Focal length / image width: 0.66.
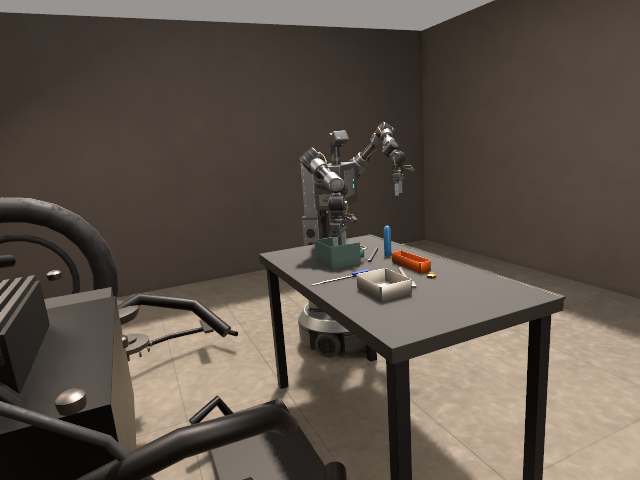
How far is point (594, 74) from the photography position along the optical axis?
3.434m

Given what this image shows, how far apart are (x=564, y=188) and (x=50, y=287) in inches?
189.16

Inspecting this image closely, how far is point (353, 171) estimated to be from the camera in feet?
9.254

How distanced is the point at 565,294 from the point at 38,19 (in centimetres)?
501.3

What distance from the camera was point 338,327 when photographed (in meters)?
2.738

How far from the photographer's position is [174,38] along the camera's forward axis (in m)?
4.110

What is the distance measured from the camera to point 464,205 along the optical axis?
4997mm

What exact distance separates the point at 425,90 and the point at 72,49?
12.491ft

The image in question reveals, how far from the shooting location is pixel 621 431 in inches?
76.85

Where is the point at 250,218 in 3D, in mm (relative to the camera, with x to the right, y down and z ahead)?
(-765, -237, 4730)

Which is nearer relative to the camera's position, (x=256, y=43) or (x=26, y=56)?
(x=26, y=56)

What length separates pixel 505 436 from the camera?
197.3 centimetres

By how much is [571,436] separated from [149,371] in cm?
240.2

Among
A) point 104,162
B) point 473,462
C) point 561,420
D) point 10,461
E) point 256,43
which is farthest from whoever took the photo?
point 256,43

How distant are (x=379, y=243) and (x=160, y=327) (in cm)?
207.5

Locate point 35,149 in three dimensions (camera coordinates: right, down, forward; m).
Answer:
(-2.523, -0.802, 3.809)

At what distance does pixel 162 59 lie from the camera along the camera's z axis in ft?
13.450

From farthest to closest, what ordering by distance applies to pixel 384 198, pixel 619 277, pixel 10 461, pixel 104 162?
pixel 384 198, pixel 104 162, pixel 619 277, pixel 10 461

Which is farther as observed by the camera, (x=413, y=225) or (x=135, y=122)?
(x=413, y=225)

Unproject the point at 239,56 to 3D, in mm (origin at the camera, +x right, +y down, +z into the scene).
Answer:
(-822, -1873, 4384)

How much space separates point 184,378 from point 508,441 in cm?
184.9

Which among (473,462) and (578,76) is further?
(578,76)

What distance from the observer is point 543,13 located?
3.747 m
